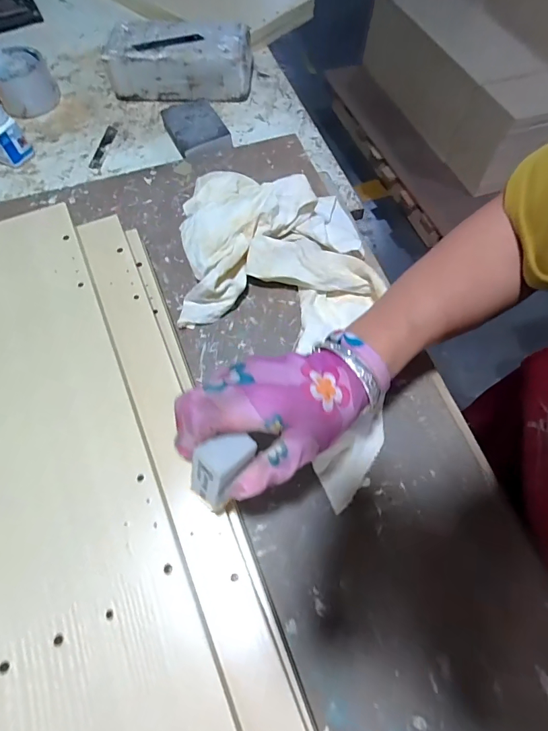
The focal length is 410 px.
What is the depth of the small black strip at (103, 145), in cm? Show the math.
Edges: (114, 127), (93, 169)
Physical size ≈ 6.9 cm
Size in the image = sqrt((114 - 93)^2 + (169 - 127)^2) = 47 px
Depth = focal length * physical size / size in the image = 410 * 6.9 / 47 = 60.2 cm
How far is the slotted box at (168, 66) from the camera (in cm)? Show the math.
Edges: (103, 61), (253, 61)
Physical size ≈ 22.8 cm
Size in the image = 253 - 103 = 150 px
Depth = focal length * physical size / size in the image = 410 * 22.8 / 150 = 62.3 cm
